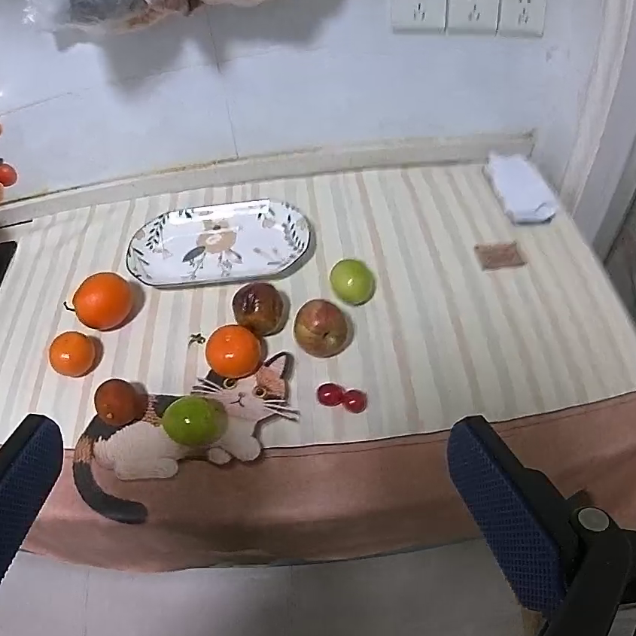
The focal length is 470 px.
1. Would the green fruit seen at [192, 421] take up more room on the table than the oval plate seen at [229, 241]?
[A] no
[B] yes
[A] no
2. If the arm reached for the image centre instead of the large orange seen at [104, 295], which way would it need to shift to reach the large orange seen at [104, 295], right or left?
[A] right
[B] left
[B] left
